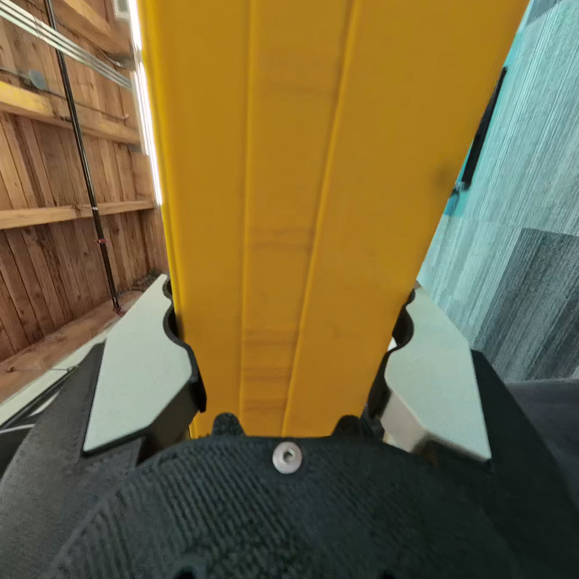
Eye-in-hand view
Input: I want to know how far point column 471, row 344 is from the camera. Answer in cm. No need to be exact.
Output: Roughly 141 centimetres.
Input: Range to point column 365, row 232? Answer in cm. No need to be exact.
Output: Roughly 9 centimetres.
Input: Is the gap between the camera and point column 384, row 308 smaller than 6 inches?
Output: Yes.
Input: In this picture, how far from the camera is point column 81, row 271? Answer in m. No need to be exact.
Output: Roughly 2.78 metres.
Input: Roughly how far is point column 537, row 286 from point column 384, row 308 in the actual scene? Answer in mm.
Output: Roughly 1406 millimetres.
